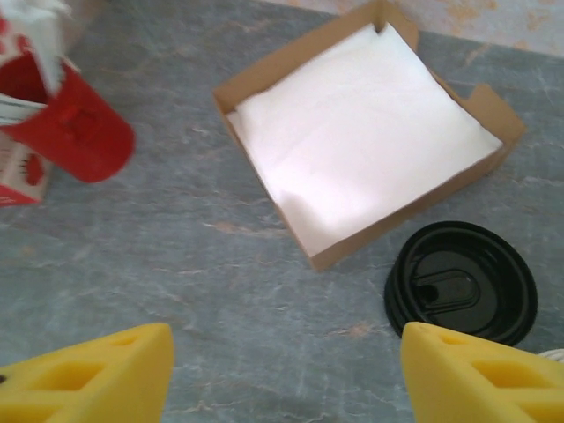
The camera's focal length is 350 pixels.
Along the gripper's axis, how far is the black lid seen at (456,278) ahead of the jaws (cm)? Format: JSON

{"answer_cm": 13.0}

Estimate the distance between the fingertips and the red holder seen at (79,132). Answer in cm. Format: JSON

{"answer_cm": 34.4}

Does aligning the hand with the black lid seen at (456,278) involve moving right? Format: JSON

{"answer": true}

